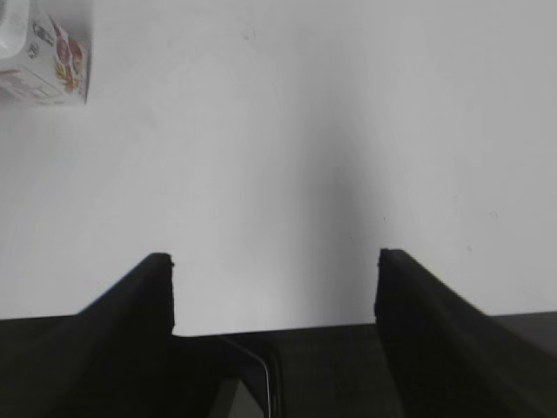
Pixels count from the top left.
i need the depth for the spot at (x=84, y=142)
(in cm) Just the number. 38.6
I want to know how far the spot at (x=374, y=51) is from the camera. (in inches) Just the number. 15.4
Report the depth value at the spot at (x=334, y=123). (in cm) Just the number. 38.1
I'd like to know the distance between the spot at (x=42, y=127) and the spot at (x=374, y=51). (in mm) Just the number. 309
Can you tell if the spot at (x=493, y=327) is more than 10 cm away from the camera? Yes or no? No.
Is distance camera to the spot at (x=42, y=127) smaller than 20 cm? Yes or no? No.
